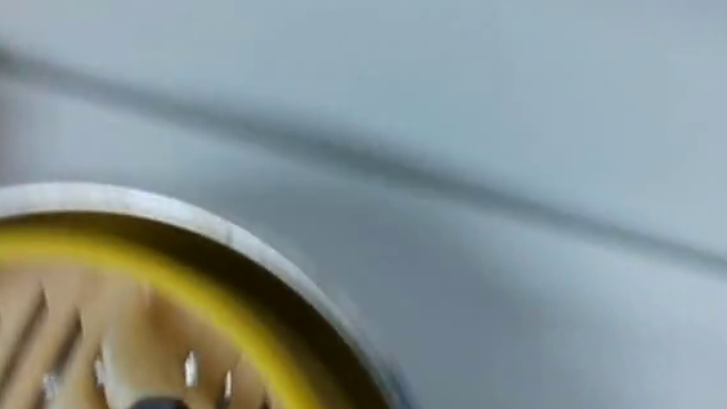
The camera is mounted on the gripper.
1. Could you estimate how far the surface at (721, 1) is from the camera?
~11.3 in.
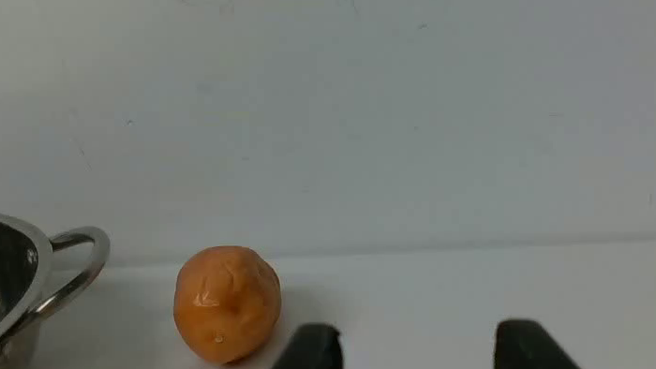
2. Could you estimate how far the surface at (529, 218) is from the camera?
~23.4 in.
